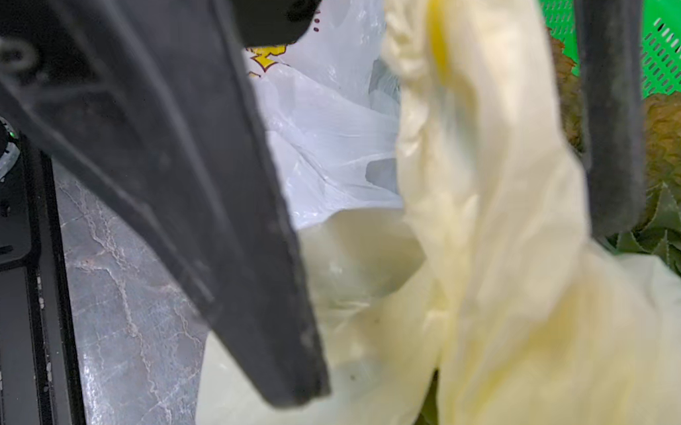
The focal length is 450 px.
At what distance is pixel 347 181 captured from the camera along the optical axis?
0.376 metres

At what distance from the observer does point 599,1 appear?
0.087m

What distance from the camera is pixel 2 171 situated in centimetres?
35.6

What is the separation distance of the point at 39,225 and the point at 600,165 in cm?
38.9

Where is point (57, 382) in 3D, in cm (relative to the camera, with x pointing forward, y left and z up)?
(29.3, 19.2, -10.8)

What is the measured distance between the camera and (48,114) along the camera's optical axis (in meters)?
0.071

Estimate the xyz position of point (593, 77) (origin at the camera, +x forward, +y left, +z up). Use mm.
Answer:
(89, -49, 24)

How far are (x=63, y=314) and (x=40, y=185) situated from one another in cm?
11.0

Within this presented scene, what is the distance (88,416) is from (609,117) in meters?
0.329

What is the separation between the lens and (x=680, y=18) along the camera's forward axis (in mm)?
437

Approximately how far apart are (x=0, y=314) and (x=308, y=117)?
0.906ft

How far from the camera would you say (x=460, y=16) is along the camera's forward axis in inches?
2.66

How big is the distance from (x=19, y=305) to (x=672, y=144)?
0.502 metres

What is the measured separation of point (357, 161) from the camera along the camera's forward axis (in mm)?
378

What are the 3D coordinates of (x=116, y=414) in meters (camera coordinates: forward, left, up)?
(0.288, 0.151, -0.128)

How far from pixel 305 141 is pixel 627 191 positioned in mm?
330

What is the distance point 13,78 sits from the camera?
0.071 m

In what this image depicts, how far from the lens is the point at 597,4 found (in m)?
0.088
